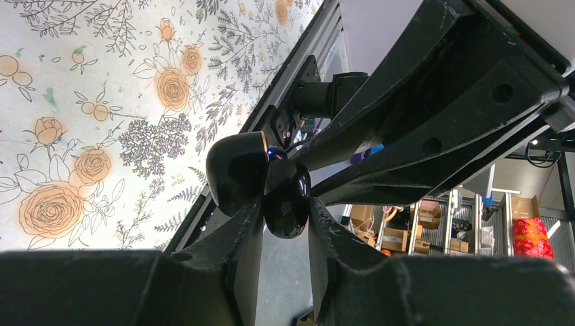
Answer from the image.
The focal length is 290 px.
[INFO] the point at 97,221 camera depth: 23.7cm
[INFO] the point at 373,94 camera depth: 15.2cm
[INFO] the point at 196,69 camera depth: 31.6cm
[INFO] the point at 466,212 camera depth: 377.4cm
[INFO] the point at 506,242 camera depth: 340.3cm
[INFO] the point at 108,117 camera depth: 23.7cm
